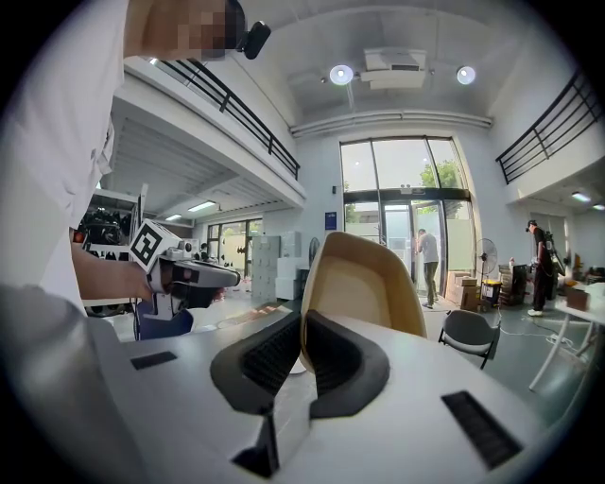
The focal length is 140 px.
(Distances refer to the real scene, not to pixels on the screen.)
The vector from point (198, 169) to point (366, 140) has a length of 421.6 cm.
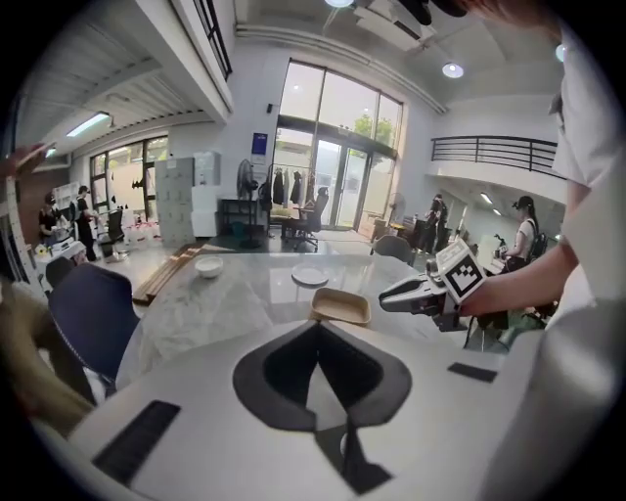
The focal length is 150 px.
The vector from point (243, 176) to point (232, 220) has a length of 124.5 cm.
